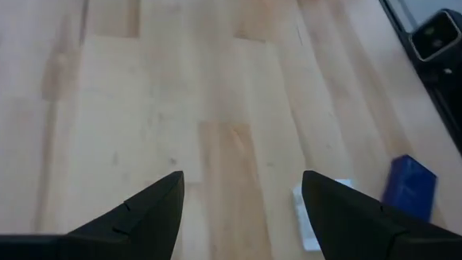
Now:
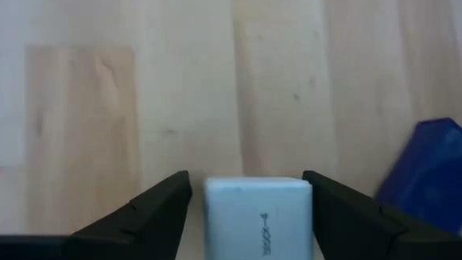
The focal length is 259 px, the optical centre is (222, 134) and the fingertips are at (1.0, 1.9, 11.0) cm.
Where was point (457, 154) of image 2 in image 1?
[415, 171]
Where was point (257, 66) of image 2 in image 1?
[306, 131]
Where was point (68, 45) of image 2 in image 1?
[217, 121]
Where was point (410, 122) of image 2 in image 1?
[388, 160]
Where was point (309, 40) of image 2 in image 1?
[328, 118]
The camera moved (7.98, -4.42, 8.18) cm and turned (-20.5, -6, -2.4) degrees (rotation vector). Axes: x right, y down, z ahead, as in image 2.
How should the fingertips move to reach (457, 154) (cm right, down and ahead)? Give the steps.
Same point in image 1: (415, 171)
Lens distortion: small
With the camera's turn undone = (415, 171) rotated by (20.5, 6, 2.4) degrees = (463, 86)
Disparity in y = 86 - 154 = -68 px
Pixels from centre = 86 - 134 = -48 px
Depth = (focal length * move down - pixels from centre * move ahead) / disparity = (259 * (-4.42) - (-48) * 8.18) / (-68) = (-1144.78 - (-392.64)) / (-68) = -752.14 / (-68) = 11.1 cm
Right of the camera = (x - centre x) * depth / focal length = (457 - 222) * 11.1 / 259 = 10.1 cm
Down from the camera = (y - centre y) * depth / focal length = (154 - 134) * 11.1 / 259 = 0.9 cm
Offset = (right, down, depth) - fingertips = (10.1, 0.9, 11.1) - (1.0, 1.9, 11.0) = (9.1, -1.0, 0.1) cm
Would the fingertips close on that exact spot? no
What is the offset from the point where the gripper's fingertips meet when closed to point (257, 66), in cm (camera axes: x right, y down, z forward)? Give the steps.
Same point in image 1: (306, 131)
Lens distortion: small
With the camera's turn undone = (306, 131) rotated by (20.5, 6, 2.4) degrees = (347, 36)
Disparity in x = 347 - 257 = 90 px
Pixels from centre = 347 - 222 = 125 px
Depth = (focal length * move right - pixels from centre * move ahead) / disparity = (259 * 7.98 - 125 * 8.18) / 90 = (2066.82 - 1022.5) / 90 = 1044.32 / 90 = 11.6 cm
Right of the camera = (x - centre x) * depth / focal length = (257 - 222) * 11.6 / 259 = 1.6 cm
Down from the camera = (y - centre y) * depth / focal length = (66 - 134) * 11.6 / 259 = -3.0 cm
Offset = (right, down, depth) - fingertips = (1.6, -3.0, 11.6) - (1.0, 1.9, 11.0) = (0.6, -4.9, 0.6) cm
Would the fingertips close on that exact spot? no
